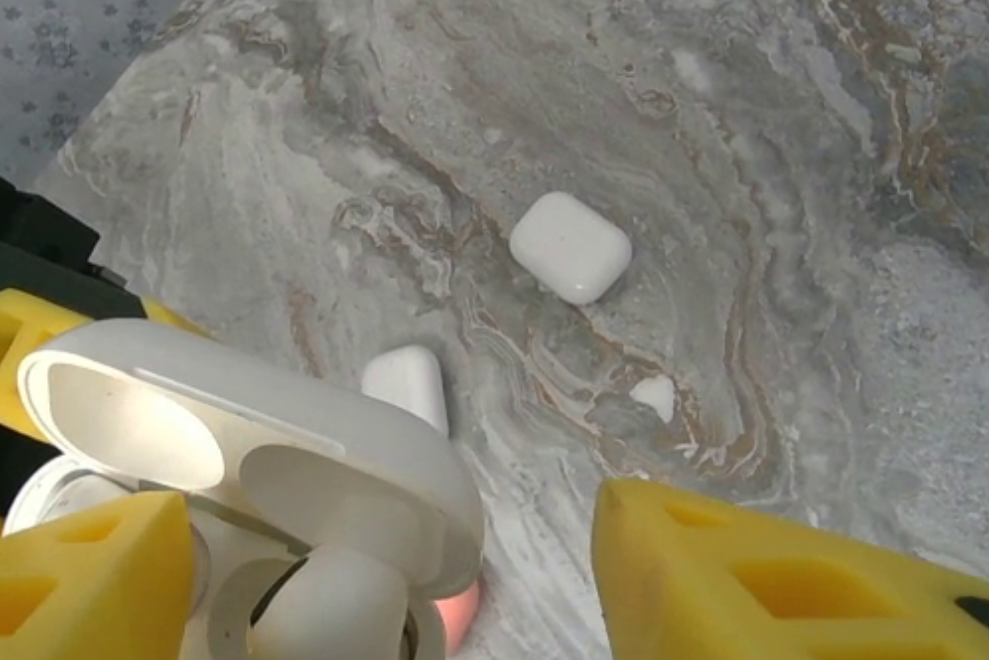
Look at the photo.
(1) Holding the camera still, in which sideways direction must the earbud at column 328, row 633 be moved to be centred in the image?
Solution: right
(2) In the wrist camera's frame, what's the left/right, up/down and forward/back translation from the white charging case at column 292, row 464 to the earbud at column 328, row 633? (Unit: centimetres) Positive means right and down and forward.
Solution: [0.5, 2.1, -0.2]
